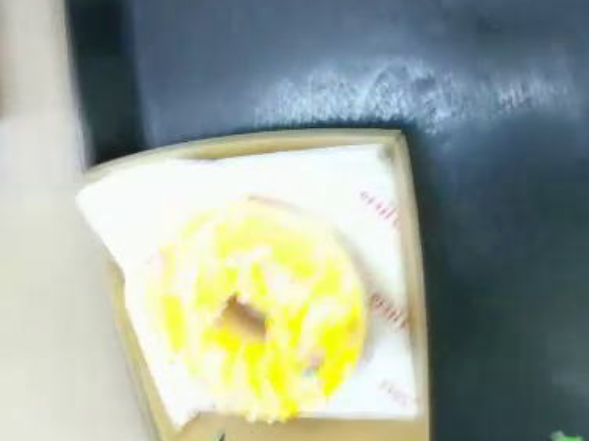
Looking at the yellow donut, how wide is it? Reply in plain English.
About 0.087 meters across.

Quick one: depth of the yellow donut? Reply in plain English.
That's 0.214 meters.

